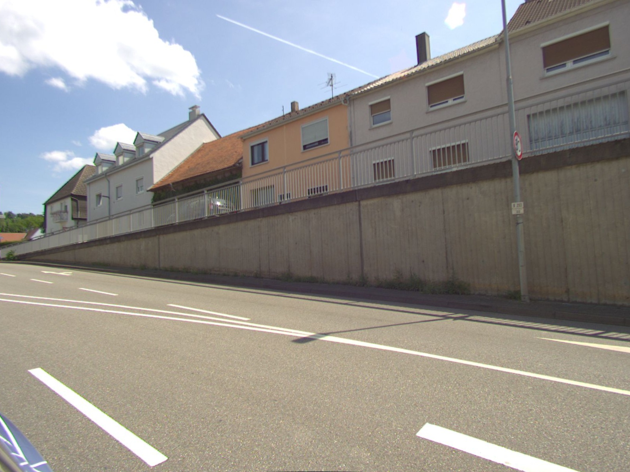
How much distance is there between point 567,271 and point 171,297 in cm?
954

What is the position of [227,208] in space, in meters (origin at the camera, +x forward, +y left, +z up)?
(15.46, 3.43, 1.04)

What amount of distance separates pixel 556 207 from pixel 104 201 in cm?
4063

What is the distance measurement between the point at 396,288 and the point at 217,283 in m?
6.67

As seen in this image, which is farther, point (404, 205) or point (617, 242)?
point (404, 205)

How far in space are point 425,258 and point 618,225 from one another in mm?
3955

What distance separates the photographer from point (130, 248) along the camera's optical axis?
21234 millimetres

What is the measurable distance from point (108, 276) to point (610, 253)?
19.5 metres

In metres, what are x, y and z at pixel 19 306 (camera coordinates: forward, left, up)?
(9.63, 7.18, -1.68)

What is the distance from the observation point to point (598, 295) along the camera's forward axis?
7531mm

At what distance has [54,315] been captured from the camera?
8358mm

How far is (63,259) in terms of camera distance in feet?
93.8

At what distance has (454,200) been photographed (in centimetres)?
944

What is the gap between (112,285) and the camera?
14.6 metres

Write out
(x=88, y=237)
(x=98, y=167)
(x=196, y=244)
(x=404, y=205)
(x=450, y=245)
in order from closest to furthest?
(x=450, y=245), (x=404, y=205), (x=196, y=244), (x=88, y=237), (x=98, y=167)

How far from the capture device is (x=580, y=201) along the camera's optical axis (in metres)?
7.75

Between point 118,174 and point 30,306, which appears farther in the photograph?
point 118,174

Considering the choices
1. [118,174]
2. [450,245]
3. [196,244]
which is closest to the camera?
[450,245]

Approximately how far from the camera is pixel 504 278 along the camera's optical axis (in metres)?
8.72

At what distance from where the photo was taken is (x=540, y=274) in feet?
26.9

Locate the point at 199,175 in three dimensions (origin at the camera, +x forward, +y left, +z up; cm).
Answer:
(2867, 841, 432)

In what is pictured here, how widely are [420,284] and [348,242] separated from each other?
2553 millimetres

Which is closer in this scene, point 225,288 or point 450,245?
point 450,245
